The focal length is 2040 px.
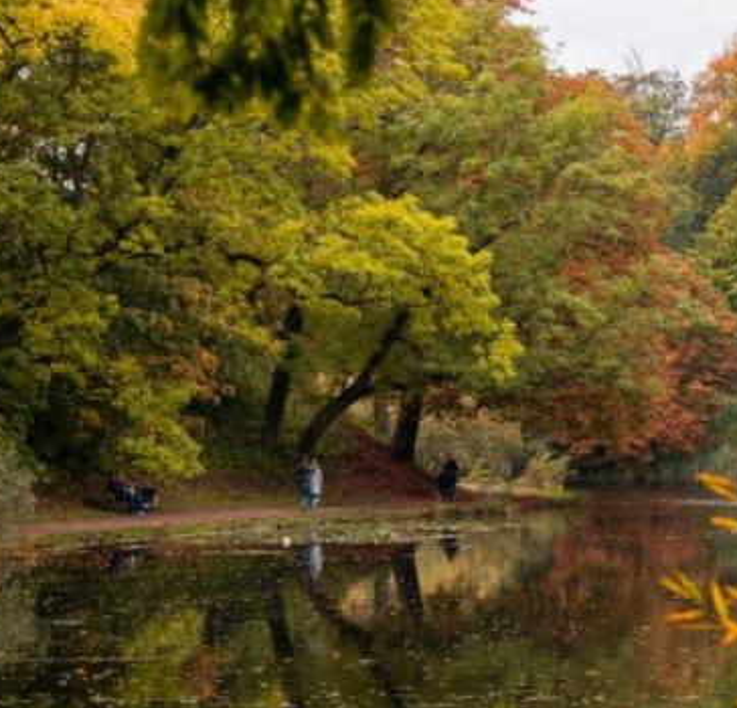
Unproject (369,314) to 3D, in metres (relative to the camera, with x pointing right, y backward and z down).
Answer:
(0.02, -43.98, -0.85)

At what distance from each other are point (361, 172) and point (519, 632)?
1059 inches

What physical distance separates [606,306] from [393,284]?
8.31 meters

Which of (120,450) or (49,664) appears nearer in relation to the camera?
(49,664)

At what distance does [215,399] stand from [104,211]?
829 centimetres

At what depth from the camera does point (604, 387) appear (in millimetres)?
48001

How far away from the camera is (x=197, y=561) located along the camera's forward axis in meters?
29.7

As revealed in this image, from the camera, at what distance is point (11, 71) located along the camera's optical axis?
112 ft

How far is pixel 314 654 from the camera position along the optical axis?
1844 centimetres

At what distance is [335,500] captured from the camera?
44.9m

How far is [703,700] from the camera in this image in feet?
49.8

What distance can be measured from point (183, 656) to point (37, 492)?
2039 cm

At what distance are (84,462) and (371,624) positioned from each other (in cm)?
1967

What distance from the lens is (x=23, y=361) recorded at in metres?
37.1

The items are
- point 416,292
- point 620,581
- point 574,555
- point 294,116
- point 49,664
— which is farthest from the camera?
point 416,292

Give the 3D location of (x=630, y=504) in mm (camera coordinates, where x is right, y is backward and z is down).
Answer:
(6730, -52090, 3869)

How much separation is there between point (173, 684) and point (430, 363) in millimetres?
28020

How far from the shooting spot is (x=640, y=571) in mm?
28576

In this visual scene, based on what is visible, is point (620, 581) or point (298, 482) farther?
point (298, 482)

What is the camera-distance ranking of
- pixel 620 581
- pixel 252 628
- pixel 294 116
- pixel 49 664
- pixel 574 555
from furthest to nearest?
pixel 574 555, pixel 620 581, pixel 252 628, pixel 49 664, pixel 294 116

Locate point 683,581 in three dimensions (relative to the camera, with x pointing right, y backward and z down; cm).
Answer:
(87, -558, 63)

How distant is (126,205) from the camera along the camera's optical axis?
116 feet

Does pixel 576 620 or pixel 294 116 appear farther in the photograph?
pixel 576 620
